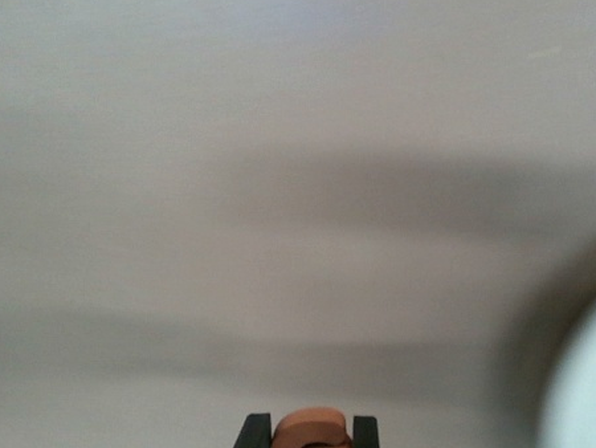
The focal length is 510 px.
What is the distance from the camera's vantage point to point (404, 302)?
22.7 centimetres

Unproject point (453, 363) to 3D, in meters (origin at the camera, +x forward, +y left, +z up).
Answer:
(0.234, -0.074, -0.066)

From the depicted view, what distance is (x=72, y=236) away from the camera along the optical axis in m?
0.227

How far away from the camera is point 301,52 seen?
20.2 centimetres

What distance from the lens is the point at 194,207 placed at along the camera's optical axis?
0.220 m

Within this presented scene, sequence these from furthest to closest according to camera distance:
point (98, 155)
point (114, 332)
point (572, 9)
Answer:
point (114, 332), point (98, 155), point (572, 9)

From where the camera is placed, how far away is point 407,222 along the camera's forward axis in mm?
216

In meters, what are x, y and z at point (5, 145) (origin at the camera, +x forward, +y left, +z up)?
(0.218, 0.116, 0.031)

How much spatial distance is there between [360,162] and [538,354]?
0.409ft

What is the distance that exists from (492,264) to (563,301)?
3.9 centimetres

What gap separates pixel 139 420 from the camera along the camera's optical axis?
0.824 feet

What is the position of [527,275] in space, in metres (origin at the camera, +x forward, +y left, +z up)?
(0.219, -0.103, -0.023)

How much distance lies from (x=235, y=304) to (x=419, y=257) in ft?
0.277

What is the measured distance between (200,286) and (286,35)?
0.111m

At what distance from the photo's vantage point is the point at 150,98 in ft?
0.688

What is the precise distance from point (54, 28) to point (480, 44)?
16.1cm

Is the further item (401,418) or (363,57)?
(401,418)

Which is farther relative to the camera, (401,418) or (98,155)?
(401,418)

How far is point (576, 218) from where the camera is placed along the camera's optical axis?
21.1 cm

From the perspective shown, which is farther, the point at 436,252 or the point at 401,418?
the point at 401,418

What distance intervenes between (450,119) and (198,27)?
0.340 feet

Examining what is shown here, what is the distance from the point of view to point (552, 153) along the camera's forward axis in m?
0.205

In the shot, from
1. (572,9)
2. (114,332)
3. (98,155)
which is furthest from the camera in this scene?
(114,332)
